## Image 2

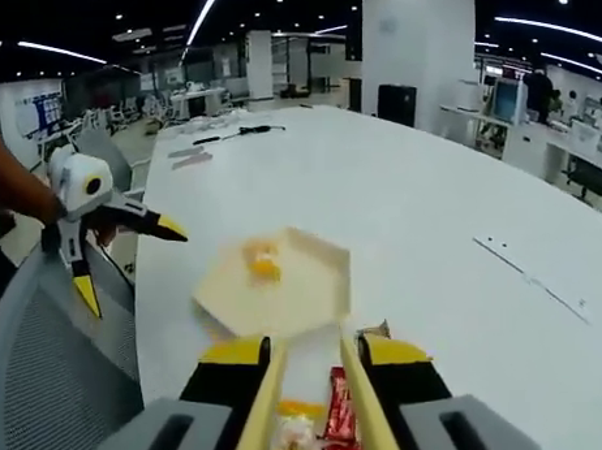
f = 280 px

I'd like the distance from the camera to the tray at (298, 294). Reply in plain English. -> Judging by eye, the tray at (298, 294) is 36.1 centimetres from the camera.
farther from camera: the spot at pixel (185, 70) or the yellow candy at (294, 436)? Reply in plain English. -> When the spot at pixel (185, 70) and the yellow candy at (294, 436) are compared by camera distance, the farther is the spot at pixel (185, 70).
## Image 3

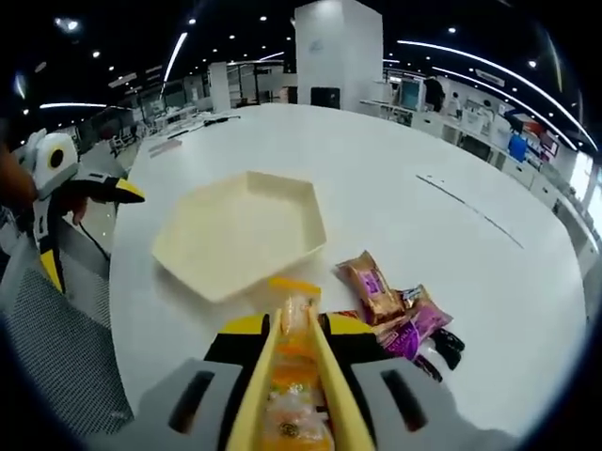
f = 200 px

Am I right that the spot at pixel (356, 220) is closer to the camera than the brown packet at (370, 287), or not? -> no
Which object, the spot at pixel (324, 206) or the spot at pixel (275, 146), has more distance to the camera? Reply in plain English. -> As for the spot at pixel (324, 206) and the spot at pixel (275, 146), the farther away is the spot at pixel (275, 146).
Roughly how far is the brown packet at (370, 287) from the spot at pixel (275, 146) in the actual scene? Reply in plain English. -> The segment joining the brown packet at (370, 287) and the spot at pixel (275, 146) has a length of 44.8 centimetres.
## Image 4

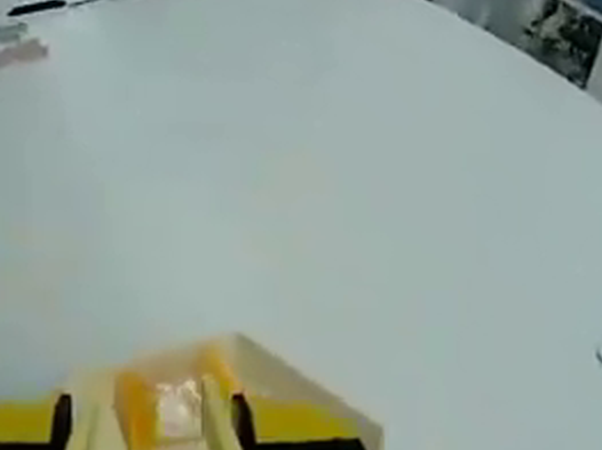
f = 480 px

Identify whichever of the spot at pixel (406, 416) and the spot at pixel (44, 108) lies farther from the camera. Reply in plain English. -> Depth comparison of the spot at pixel (406, 416) and the spot at pixel (44, 108): the farther is the spot at pixel (44, 108).
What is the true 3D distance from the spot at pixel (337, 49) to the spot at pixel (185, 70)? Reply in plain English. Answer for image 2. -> Straight-line distance, the spot at pixel (337, 49) to the spot at pixel (185, 70): 370.7 centimetres.
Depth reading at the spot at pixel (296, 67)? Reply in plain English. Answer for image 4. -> Seen from the camera, the spot at pixel (296, 67) lies at a depth of 70.3 centimetres.
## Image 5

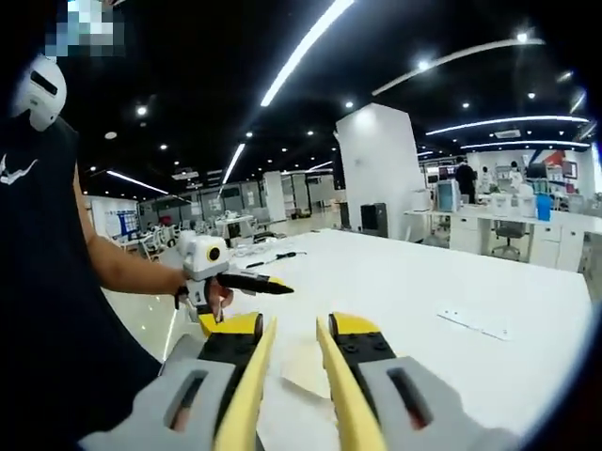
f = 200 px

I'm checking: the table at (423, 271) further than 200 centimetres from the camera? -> no
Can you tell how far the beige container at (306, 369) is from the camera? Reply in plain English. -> The beige container at (306, 369) sits 38.7 centimetres from the camera.
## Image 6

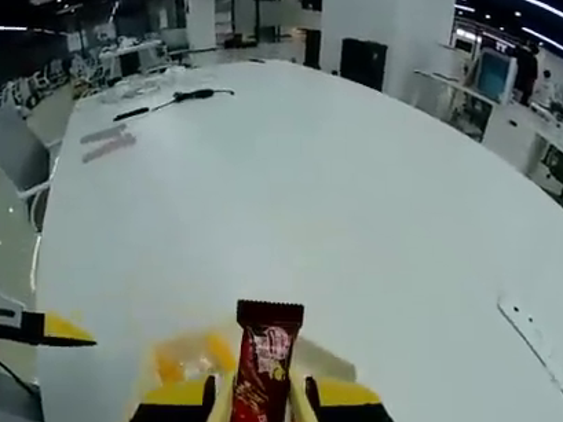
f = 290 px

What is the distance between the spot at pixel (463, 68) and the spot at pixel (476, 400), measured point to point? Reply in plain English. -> A straight line from the spot at pixel (463, 68) to the spot at pixel (476, 400) would be 263.5 centimetres long.
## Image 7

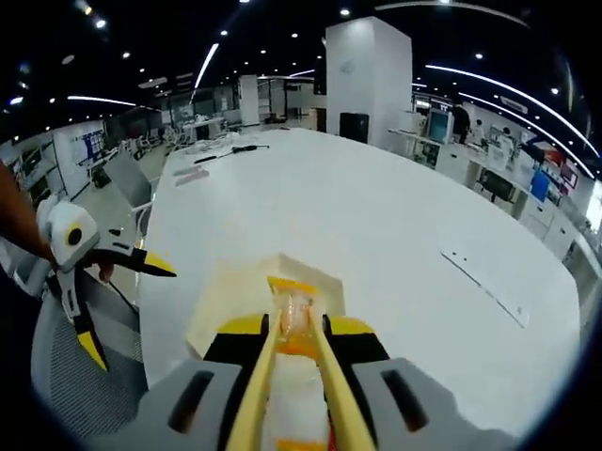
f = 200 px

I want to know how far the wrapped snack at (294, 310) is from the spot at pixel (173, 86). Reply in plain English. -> The distance from the wrapped snack at (294, 310) to the spot at pixel (173, 86) is 737.1 centimetres.
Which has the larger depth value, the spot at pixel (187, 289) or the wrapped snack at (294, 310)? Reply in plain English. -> Comparing the spot at pixel (187, 289) with the wrapped snack at (294, 310), the object at greater depth is the spot at pixel (187, 289).
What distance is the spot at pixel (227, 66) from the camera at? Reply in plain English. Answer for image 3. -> The photo places the spot at pixel (227, 66) at a depth of 433.6 centimetres.
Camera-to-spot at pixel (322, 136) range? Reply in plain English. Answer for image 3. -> Measured from the camera, the spot at pixel (322, 136) is 56.6 centimetres away.
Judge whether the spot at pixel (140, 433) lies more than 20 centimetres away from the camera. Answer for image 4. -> yes
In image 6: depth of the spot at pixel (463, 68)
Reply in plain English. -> Along the camera's viewing axis, the spot at pixel (463, 68) is 192.9 centimetres out.
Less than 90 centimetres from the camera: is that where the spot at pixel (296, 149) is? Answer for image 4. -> yes
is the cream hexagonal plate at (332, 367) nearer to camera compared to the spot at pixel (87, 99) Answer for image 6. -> yes
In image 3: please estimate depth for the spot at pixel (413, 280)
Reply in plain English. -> The spot at pixel (413, 280) lies at roughly 18.2 centimetres from the camera.
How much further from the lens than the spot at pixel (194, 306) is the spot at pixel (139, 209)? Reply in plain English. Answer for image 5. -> The front-to-back separation from the spot at pixel (194, 306) back to the spot at pixel (139, 209) is 536.7 centimetres.
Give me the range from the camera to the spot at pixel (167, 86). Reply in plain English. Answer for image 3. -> The spot at pixel (167, 86) is at a depth of 391.5 centimetres.
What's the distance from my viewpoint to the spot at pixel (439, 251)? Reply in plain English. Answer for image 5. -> The spot at pixel (439, 251) has a depth from the camera of 93.7 centimetres.
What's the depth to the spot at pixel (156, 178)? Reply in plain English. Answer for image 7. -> The depth of the spot at pixel (156, 178) is 132.5 centimetres.
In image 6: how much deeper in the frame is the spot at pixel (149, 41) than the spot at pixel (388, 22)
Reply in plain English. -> The camera's distance to the spot at pixel (149, 41) is greater than its distance to the spot at pixel (388, 22) by 214.3 centimetres.
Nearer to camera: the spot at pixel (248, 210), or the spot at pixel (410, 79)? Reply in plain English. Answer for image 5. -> Checking the spot at pixel (248, 210) against the spot at pixel (410, 79), the one with less depth is the spot at pixel (410, 79).
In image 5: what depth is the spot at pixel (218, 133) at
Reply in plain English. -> The distance between the camera and the spot at pixel (218, 133) comes out to 351.1 centimetres.
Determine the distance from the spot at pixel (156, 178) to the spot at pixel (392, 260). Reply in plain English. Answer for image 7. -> Going straight from the spot at pixel (156, 178) to the spot at pixel (392, 260) covers 174.7 centimetres.
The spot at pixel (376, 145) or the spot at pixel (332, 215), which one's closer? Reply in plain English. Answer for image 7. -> Of the spot at pixel (332, 215) and the spot at pixel (376, 145), the camera is closer to the spot at pixel (332, 215).
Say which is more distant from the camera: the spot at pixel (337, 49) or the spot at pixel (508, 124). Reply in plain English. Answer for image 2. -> Of the spot at pixel (337, 49) and the spot at pixel (508, 124), the camera is farther from the spot at pixel (337, 49).
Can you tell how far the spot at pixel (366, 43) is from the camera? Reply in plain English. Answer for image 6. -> The distance between the lens and the spot at pixel (366, 43) is 223.4 centimetres.
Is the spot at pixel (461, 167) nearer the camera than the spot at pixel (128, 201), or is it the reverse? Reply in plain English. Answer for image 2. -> In the depth comparison of the spot at pixel (461, 167) and the spot at pixel (128, 201), the closer one is the spot at pixel (128, 201).
